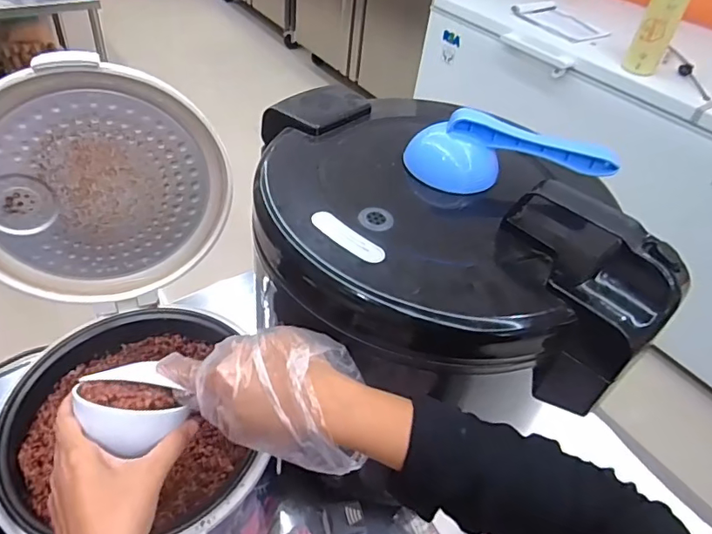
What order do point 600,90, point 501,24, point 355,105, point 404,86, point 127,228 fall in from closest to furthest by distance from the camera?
point 127,228 → point 355,105 → point 600,90 → point 501,24 → point 404,86

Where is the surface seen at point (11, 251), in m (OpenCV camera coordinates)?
(-0.333, -0.016, 0.480)

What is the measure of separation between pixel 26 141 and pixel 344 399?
352mm

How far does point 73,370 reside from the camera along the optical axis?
53.3cm

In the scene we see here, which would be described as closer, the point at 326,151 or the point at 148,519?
the point at 148,519

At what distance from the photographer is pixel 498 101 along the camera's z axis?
83.27 inches

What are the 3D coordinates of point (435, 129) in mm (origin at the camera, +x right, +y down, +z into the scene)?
(82, -143, 521)

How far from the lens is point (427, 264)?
0.43m

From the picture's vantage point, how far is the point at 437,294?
0.41 metres

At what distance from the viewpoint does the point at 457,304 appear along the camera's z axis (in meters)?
0.41

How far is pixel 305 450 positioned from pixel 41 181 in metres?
0.34

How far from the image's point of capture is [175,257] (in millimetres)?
562

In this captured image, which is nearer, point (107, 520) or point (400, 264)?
point (107, 520)

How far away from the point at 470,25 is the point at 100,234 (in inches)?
75.05

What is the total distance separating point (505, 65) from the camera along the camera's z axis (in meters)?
1.97

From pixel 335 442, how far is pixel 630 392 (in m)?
1.76

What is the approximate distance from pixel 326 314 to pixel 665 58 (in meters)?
1.88

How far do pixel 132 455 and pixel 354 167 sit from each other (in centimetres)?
32.5

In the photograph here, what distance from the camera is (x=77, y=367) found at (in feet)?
1.76

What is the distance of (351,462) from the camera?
35.3cm

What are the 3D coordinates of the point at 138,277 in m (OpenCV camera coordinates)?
(-0.240, 0.011, 0.555)

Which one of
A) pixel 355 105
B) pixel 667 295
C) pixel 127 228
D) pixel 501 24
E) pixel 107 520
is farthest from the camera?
pixel 501 24

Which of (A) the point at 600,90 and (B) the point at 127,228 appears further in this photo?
(A) the point at 600,90
